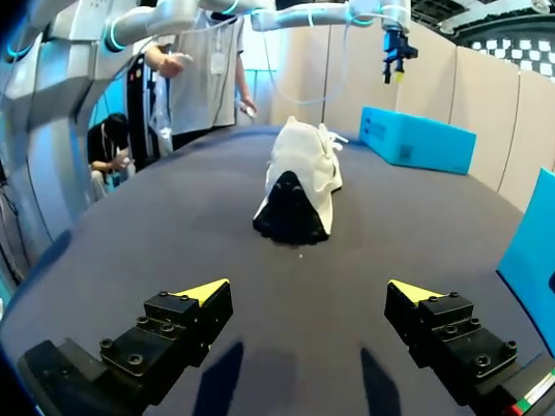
What is the distance between the camera and the white sneaker at (300, 186) (m)?
Answer:
0.21 metres
How far is the surface at (400, 242) located from the white sneaker at (300, 186) (m)?
Answer:
0.14 metres
Between the surface at (190, 216) and the surface at (476, 152), how far is it (m)?
Answer:
2.62 metres
What depth would a depth sensor at the camera report for the surface at (400, 242) (m)?
Answer:
0.23 metres
Now find how far the surface at (354, 39) is from the surface at (366, 291). In m, please.
Answer:
2.15 metres
How much distance separates the camera from the surface at (190, 216) (m)?
Answer:
0.29 metres
Which is closest to the camera between the surface at (354, 39) and the surface at (366, 291)?
Answer:
The surface at (366, 291)
